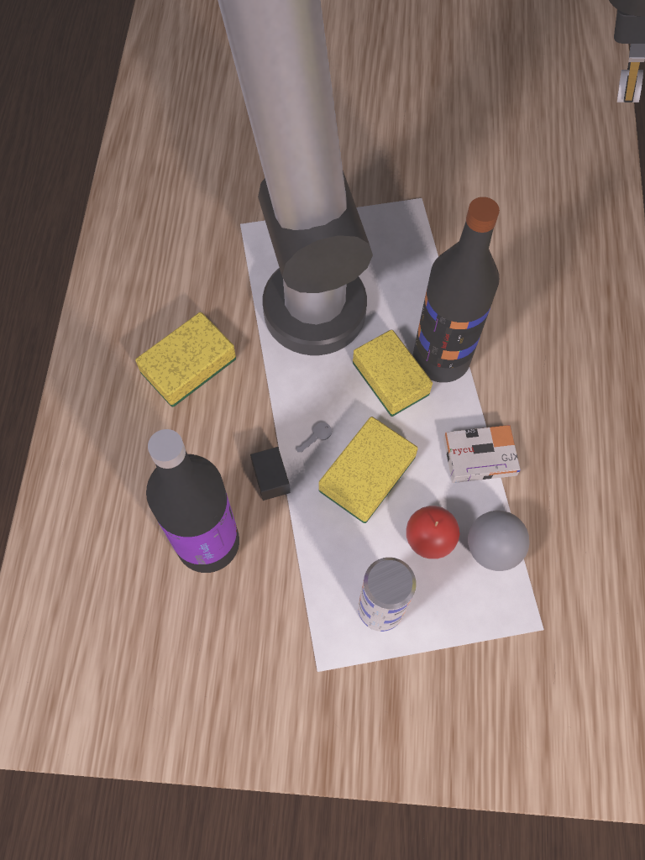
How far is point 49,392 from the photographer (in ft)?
3.51

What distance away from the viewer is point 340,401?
1064mm

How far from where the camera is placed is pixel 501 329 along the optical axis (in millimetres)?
1110

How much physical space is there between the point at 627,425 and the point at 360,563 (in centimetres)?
38.6

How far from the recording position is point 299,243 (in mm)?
884

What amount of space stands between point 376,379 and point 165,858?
116.2 cm

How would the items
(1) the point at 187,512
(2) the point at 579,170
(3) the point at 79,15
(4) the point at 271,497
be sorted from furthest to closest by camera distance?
(3) the point at 79,15
(2) the point at 579,170
(4) the point at 271,497
(1) the point at 187,512

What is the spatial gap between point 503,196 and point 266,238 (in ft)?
1.14

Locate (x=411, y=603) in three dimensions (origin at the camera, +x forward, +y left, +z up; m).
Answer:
(0.961, -0.103, -0.200)

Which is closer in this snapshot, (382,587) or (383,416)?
(382,587)

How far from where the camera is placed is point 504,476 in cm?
102.1

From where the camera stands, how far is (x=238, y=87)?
4.189 ft

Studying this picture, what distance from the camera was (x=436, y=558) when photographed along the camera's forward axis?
95.7cm

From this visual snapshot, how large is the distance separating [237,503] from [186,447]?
9.9cm

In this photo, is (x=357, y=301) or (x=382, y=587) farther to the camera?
(x=357, y=301)

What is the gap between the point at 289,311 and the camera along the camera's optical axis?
3.518 ft

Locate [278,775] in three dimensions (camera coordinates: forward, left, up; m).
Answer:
(0.890, 0.047, -0.369)
